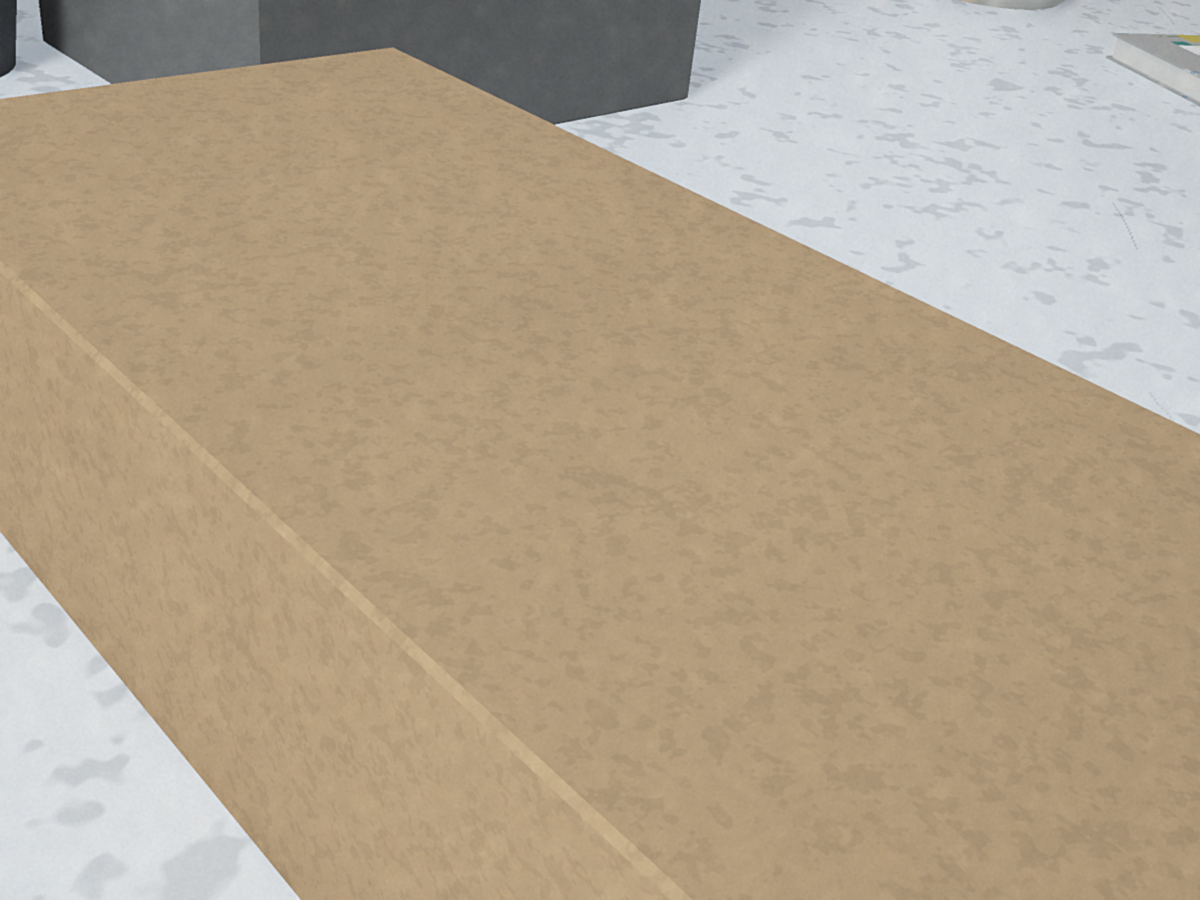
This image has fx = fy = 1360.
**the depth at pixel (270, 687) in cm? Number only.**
14.8

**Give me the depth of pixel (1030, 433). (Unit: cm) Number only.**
16.6

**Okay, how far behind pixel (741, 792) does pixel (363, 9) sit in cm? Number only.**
23.5

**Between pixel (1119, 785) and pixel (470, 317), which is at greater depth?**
pixel (470, 317)

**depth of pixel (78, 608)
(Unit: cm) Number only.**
19.4

